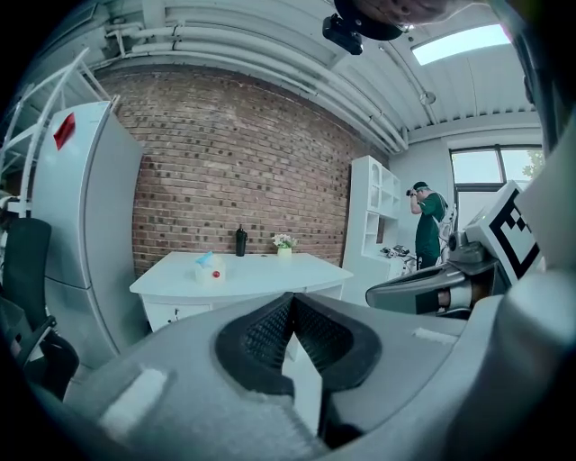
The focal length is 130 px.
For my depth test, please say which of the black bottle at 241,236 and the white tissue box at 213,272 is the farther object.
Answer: the black bottle
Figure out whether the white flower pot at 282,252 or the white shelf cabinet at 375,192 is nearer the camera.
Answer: the white flower pot
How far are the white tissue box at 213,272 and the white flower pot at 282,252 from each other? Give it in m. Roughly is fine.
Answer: 0.65 m
